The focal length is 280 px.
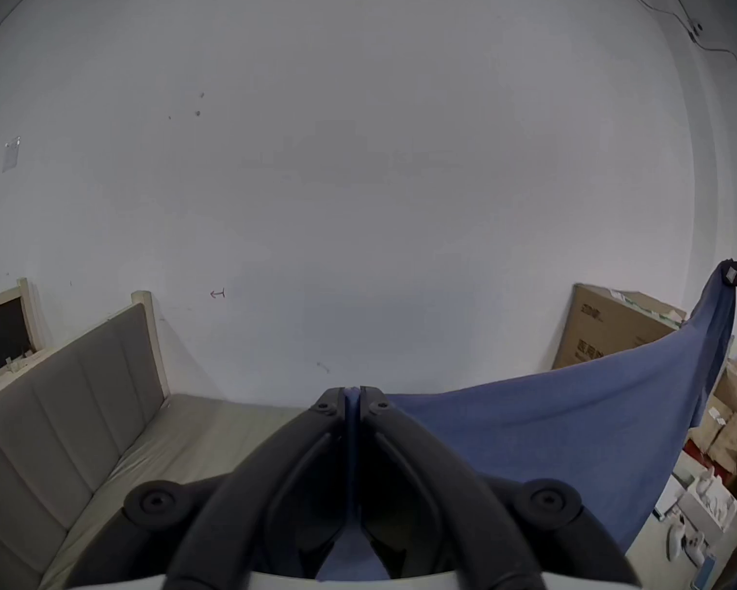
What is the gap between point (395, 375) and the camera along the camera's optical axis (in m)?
0.891

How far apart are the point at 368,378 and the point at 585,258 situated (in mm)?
936

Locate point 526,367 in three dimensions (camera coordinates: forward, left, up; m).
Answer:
(0.962, -0.623, -0.293)

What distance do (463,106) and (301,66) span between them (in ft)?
1.598

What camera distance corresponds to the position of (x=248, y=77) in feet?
1.870

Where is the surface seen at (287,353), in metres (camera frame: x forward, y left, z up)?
(0.828, 0.251, -0.186)

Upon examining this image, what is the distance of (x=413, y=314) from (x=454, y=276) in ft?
0.563

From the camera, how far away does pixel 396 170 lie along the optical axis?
2.313 feet

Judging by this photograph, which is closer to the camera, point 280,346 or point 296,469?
point 296,469

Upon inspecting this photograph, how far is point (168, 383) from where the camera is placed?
0.814m

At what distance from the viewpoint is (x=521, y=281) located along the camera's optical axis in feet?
2.787

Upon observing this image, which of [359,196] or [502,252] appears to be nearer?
[359,196]

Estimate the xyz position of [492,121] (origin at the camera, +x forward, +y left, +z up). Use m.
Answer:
(0.683, -0.390, 0.522)

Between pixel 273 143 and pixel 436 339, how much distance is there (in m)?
0.761

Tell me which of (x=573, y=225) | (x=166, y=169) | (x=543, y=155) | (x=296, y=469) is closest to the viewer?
(x=296, y=469)

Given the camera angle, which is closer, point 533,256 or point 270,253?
point 270,253

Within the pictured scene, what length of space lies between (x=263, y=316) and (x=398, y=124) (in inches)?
26.83

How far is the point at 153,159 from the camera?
1.962ft

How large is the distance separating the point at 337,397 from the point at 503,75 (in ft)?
3.345

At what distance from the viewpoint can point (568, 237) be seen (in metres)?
0.825

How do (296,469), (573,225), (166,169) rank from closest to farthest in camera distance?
(296,469) < (166,169) < (573,225)

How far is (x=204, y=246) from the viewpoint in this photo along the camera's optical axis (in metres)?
0.703

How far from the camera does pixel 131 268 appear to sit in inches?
27.00
